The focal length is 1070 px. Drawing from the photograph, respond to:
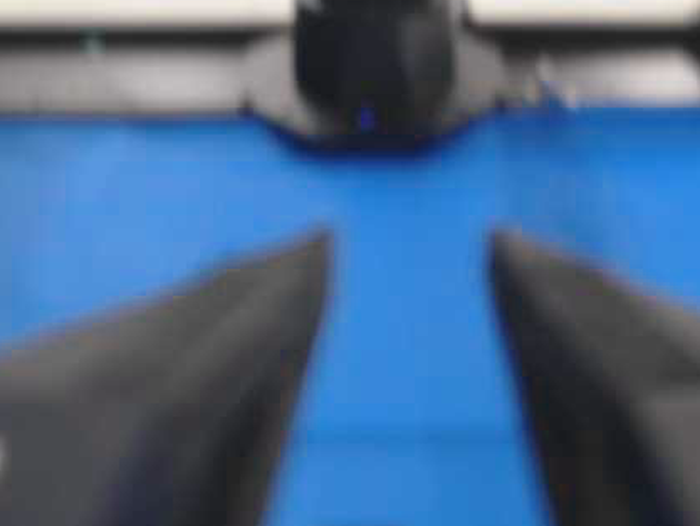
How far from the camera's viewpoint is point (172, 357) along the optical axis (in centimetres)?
10.2

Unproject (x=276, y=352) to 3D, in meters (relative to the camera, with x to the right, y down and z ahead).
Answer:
(-0.007, 0.009, 0.106)

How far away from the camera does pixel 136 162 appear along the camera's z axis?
73.4 cm

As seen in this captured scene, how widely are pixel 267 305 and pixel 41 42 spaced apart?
845 millimetres

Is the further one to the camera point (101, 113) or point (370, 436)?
point (101, 113)

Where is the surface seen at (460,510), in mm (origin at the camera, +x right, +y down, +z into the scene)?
(50, 111, 483)

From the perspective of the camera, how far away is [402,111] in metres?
0.738

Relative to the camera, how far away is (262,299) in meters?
0.124

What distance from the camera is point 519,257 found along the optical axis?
0.139 m

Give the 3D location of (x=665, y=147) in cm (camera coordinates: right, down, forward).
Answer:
(22.2, -8.1, 73.9)

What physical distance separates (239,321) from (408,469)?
0.401m

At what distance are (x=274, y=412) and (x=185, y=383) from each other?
0.012m

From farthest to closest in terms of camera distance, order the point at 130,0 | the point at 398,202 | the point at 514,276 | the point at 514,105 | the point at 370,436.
the point at 130,0 > the point at 514,105 > the point at 398,202 > the point at 370,436 > the point at 514,276

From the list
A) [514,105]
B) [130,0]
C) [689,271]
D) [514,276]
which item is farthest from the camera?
[130,0]

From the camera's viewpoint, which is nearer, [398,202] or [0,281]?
[0,281]

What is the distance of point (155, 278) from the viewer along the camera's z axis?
2.066 ft

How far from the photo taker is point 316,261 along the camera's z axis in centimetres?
14.0

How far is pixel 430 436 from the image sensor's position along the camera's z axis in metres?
0.520

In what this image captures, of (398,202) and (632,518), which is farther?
(398,202)

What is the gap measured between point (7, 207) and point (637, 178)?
0.413m

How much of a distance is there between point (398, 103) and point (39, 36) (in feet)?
1.159

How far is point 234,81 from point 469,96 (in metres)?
0.195

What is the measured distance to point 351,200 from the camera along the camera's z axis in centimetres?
69.0
